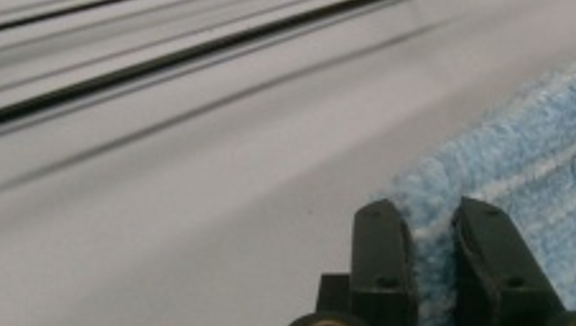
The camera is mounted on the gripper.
Input: Looking at this photo, what's the depth of the surface at (309, 92)?
Output: 8.5 inches
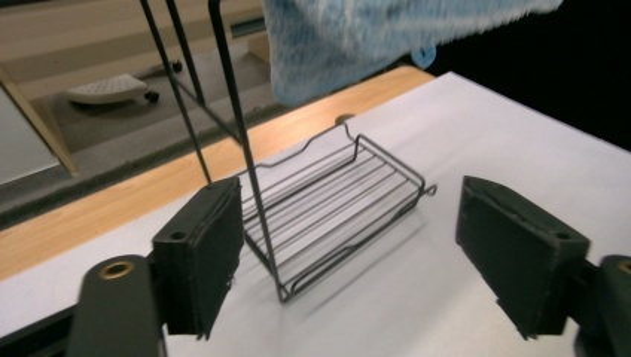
Input: Looking at this photo, what's the depth of the surface at (88, 130)?
Output: 58.4 inches
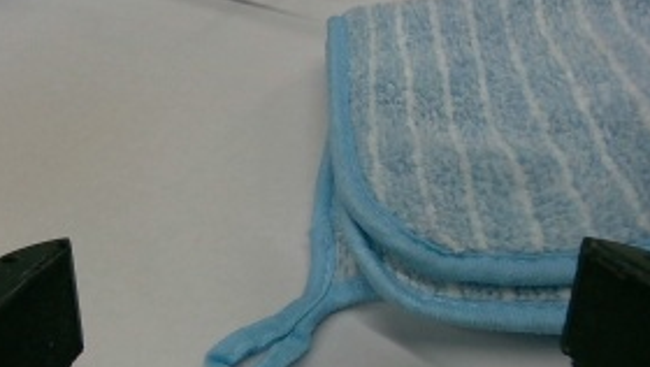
Input: Looking at this photo, what's the depth of the surface at (354, 138)?
Output: 6.9 inches
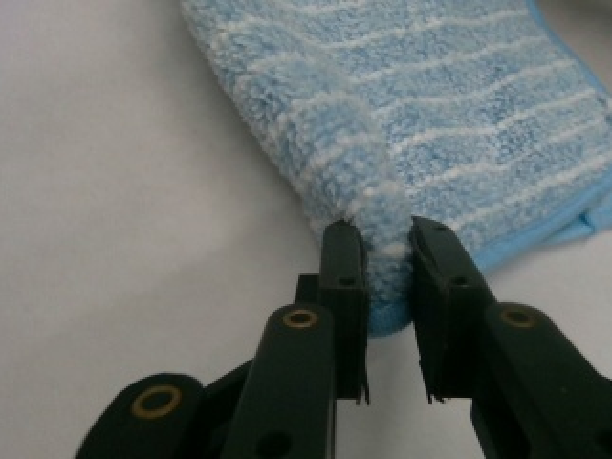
Input: Looking at this photo, what's the depth of the surface at (412, 136)?
Output: 5.4 inches
